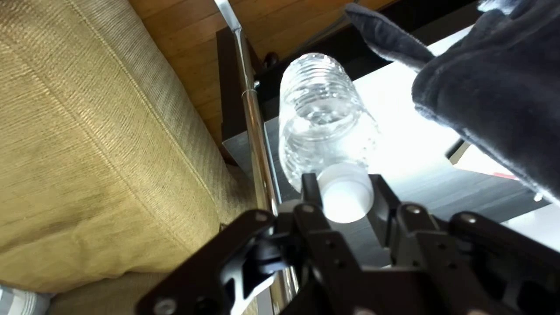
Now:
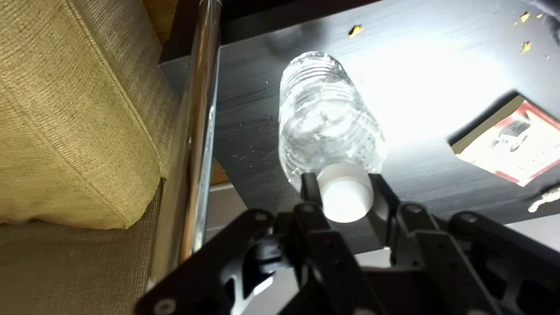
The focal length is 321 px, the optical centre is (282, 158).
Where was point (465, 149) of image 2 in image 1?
[460, 159]
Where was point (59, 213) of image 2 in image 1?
[151, 262]
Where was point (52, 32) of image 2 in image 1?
[147, 132]
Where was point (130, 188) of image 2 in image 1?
[202, 234]
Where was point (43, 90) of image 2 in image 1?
[147, 173]
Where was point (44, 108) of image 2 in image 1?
[147, 185]
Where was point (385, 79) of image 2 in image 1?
[382, 122]
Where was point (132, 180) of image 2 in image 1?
[202, 227]
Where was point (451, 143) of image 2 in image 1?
[448, 156]
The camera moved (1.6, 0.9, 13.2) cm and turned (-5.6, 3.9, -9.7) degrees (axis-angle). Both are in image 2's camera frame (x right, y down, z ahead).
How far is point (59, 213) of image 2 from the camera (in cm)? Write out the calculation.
Same point in image 1: (151, 262)
Lens distortion: small
Without the rotation = (151, 262) rotated by (5.6, -3.9, 9.7) degrees = (115, 206)
Parallax in x = 115 - 59 = 56 px
Pixels from centre = 115 - 282 = -167 px
Depth = (focal length · move right - pixels from centre · move ahead) / parallax = (321 · 1.6 - (-167) · 13.2) / 56 = (513.6 - (-2204.4)) / 56 = 2718 / 56 = 48.5 cm
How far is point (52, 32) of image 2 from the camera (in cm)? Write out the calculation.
Same point in image 1: (147, 132)
Lens distortion: small
Without the rotation = (147, 132) rotated by (5.6, -3.9, 9.7) degrees = (127, 73)
Parallax in x = 127 - 52 = 75 px
Pixels from centre = 127 - 282 = -155 px
Depth = (focal length · move right - pixels from centre · move ahead) / parallax = (321 · 1.6 - (-155) · 13.2) / 75 = (513.6 - (-2046)) / 75 = 2559.6 / 75 = 34.1 cm
